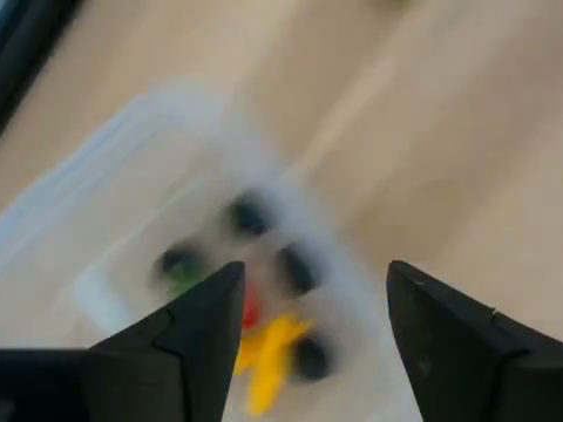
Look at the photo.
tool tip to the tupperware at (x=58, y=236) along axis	10.4 cm
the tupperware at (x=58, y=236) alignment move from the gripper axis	14.1 cm left; 3.1 cm down
